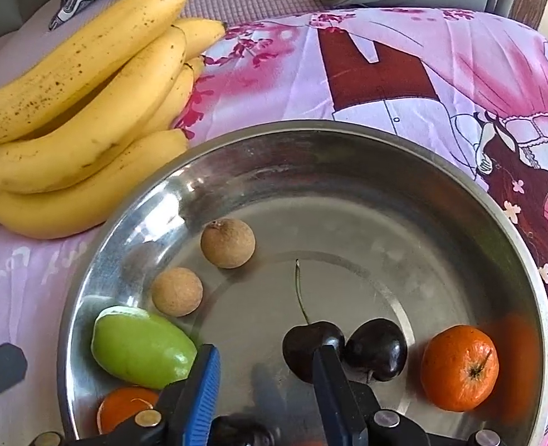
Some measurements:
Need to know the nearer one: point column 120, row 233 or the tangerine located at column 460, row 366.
The tangerine located at column 460, row 366 is nearer the lens.
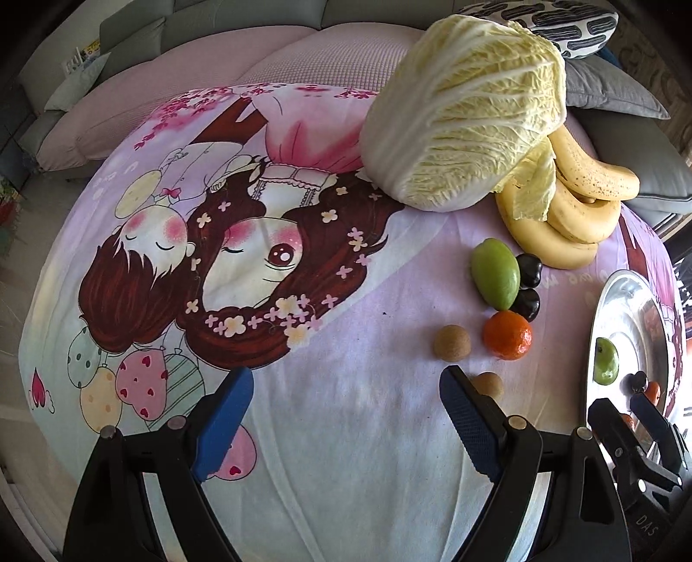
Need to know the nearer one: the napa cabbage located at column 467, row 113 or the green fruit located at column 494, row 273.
The napa cabbage is nearer the lens.
